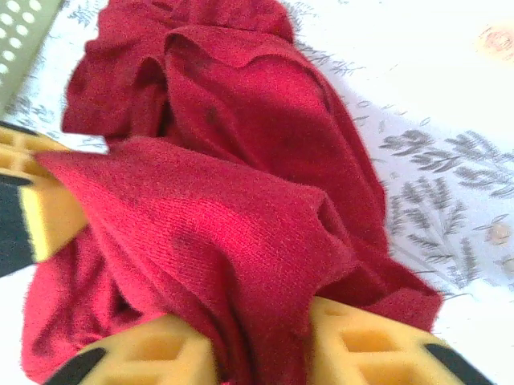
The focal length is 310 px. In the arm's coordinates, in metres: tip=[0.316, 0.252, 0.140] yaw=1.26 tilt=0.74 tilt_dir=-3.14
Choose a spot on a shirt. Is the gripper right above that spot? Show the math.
Shirt: at (240, 200)
Spot straight below the gripper: (263, 311)
Error right in the picture: about 0.002 m
Error up in the picture: about 0.029 m
Picture right, in the arm's axes = (cos(yaw), sin(yaw)) = (cos(1.26), sin(1.26)) = (0.306, 0.952)
Picture up, in the arm's axes = (-sin(yaw), cos(yaw)) = (-0.952, 0.306)
Move = error right * picture right + error up * picture up = 0.002 * (0.306, 0.952) + 0.029 * (-0.952, 0.306) = (-0.027, 0.011) m
Goal = tip + move = (0.316, 0.252) + (-0.027, 0.011) = (0.289, 0.263) m
Length of the move = sqrt((-0.027)^2 + 0.011^2) = 0.029 m
Lined up (within 0.02 m)? 0.029 >= 0.02, so no
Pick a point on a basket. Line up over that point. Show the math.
Basket: at (19, 33)
Spot straight below the gripper: (263, 311)
Error right in the picture: about -0.278 m
Error up in the picture: about 0.253 m
Picture right, in the arm's axes = (cos(yaw), sin(yaw)) = (cos(1.26), sin(1.26)) = (0.306, 0.952)
Picture up, in the arm's axes = (-sin(yaw), cos(yaw)) = (-0.952, 0.306)
Move = error right * picture right + error up * picture up = -0.278 * (0.306, 0.952) + 0.253 * (-0.952, 0.306) = (-0.326, -0.187) m
Goal = tip + move = (0.316, 0.252) + (-0.326, -0.187) = (-0.010, 0.065) m
Length of the move = sqrt((-0.326)^2 + (-0.187)^2) = 0.376 m
Lined up to begin with (within 0.02 m)? 0.376 >= 0.02, so no
